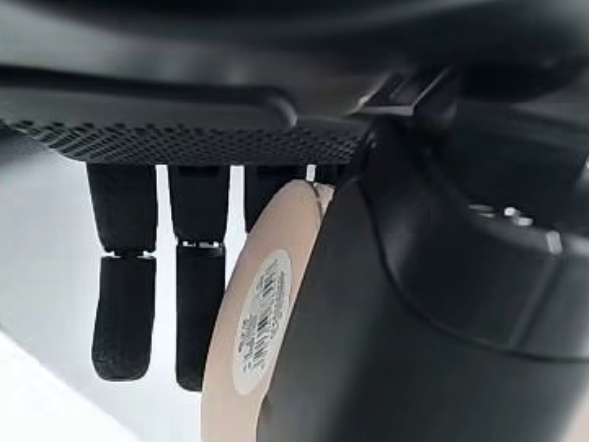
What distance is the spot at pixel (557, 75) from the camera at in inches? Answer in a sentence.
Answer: The range from the camera to the spot at pixel (557, 75) is 2.3 inches.
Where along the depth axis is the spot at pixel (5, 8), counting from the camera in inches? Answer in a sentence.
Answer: In this image, the depth of the spot at pixel (5, 8) is roughly 1.8 inches.
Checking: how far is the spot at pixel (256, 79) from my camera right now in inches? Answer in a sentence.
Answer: The spot at pixel (256, 79) sits 2.2 inches from the camera.
